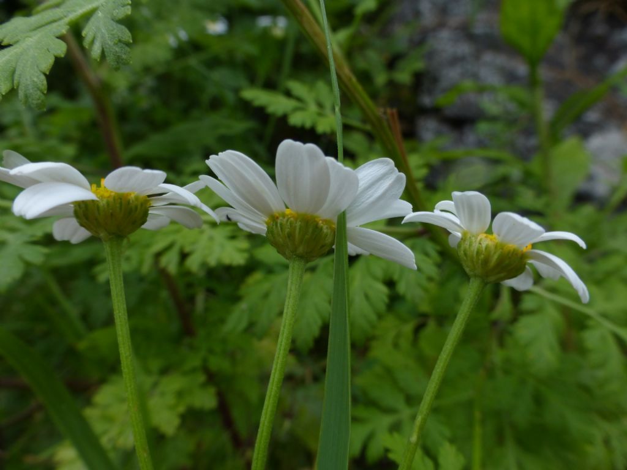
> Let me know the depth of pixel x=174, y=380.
21.5 cm
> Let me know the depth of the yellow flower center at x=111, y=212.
13.0 cm
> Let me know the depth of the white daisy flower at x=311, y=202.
12.9 cm
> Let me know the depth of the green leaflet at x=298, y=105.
21.9 cm
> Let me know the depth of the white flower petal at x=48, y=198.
11.9 cm
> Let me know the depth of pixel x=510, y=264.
13.3 cm
